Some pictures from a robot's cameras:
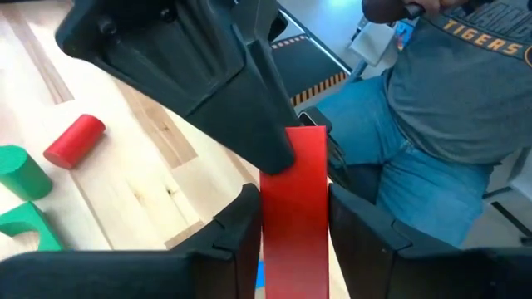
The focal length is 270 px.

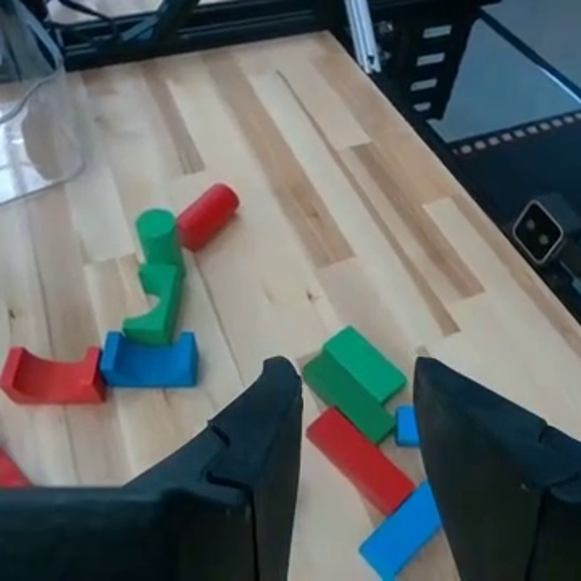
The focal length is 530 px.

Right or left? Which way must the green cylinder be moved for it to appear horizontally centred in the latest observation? right
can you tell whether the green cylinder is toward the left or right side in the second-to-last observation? left
